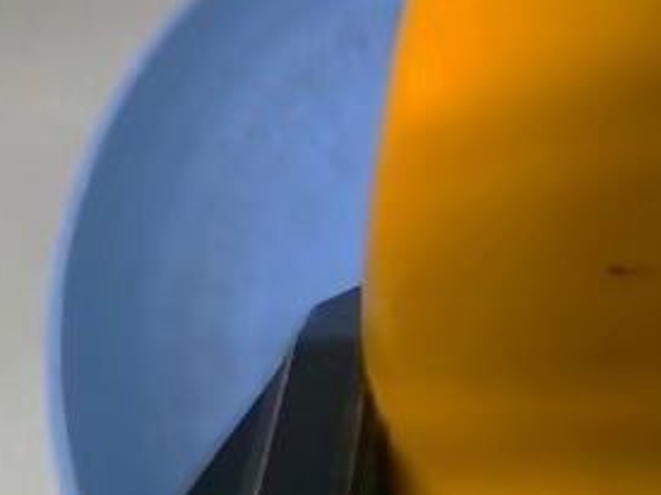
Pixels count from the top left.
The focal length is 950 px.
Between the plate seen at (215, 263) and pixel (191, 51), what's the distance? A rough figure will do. 4cm.
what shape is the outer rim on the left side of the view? Curved, like part of a circle
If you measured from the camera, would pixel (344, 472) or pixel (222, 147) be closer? Pixel (344, 472).
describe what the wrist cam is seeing A blurry close-up with a large yellow-orange object filling the right side, too close to identify for sure. Behind it is a blue, round-edged dish on a pale surface. A dark gripper-like part pokes in from the bottom.
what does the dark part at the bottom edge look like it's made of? Probably black plastic or metal
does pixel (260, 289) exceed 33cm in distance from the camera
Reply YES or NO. NO.
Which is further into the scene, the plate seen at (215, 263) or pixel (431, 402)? The plate seen at (215, 263).
